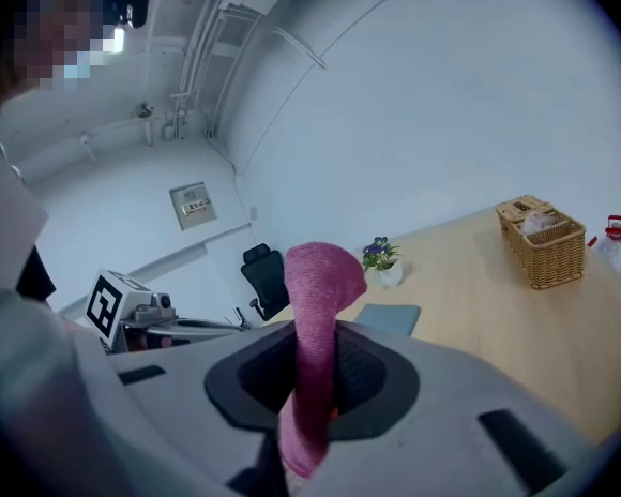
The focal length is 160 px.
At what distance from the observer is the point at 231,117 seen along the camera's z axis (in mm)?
1702

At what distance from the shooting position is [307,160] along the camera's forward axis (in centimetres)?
124.7

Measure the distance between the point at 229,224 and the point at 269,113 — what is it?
1.50 m

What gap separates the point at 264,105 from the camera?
1.27 metres

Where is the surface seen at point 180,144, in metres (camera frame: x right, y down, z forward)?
(-1.956, -1.527, 1.740)

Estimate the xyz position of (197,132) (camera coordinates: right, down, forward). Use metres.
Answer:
(-1.815, -1.822, 1.893)

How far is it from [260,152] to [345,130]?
111.0 cm

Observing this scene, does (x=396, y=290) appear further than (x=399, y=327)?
Yes

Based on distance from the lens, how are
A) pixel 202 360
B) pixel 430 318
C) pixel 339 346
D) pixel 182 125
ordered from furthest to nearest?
pixel 182 125 > pixel 430 318 > pixel 339 346 > pixel 202 360

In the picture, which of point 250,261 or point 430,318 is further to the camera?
point 250,261

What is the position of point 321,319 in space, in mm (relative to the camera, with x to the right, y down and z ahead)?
(6, 40, 87)

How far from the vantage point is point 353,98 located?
771 millimetres

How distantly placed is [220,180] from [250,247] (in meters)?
1.11

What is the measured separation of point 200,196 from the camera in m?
1.90

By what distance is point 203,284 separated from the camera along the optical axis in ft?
5.97

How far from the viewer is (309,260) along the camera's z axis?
0.338ft

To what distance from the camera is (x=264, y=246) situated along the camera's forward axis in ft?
7.02

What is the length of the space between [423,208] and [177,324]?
3.613 ft

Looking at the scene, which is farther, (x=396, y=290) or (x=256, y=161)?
(x=256, y=161)

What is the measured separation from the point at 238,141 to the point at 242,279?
189.0cm

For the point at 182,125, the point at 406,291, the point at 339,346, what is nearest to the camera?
the point at 339,346

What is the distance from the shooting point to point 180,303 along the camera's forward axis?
1.60 metres

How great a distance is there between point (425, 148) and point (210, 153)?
107.82 inches
